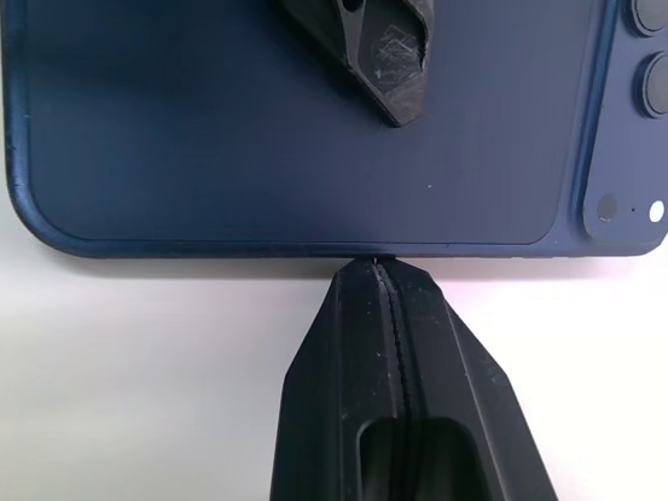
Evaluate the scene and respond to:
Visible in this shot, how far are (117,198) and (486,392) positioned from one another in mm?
65

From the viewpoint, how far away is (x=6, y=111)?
0.07m

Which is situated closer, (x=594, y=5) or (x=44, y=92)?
(x=44, y=92)

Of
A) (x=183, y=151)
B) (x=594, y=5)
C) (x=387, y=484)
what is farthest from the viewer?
(x=594, y=5)

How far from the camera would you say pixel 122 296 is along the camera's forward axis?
9.3 centimetres

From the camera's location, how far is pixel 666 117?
0.424ft

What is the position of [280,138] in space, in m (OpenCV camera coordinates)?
(-0.010, -0.021, 0.087)

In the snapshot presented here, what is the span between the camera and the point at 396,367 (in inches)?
2.49

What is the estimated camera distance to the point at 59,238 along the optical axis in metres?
0.08

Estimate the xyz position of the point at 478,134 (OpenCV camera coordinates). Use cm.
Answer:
(3.2, -2.6, 10.6)

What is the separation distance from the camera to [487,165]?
0.11 meters

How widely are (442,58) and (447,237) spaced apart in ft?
0.12

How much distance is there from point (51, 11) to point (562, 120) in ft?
0.36

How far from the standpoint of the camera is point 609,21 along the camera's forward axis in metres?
0.12

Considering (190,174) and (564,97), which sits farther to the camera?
(564,97)

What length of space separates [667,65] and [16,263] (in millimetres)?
160

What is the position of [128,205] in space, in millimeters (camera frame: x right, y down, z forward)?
(-35, -8, 81)

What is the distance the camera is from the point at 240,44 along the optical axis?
0.269 feet

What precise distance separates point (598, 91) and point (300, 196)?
84 mm

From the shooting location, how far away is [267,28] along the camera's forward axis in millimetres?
83

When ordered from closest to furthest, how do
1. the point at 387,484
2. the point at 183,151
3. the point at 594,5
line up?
the point at 387,484, the point at 183,151, the point at 594,5

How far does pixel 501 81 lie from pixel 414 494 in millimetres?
88

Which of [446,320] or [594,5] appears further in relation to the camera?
[594,5]
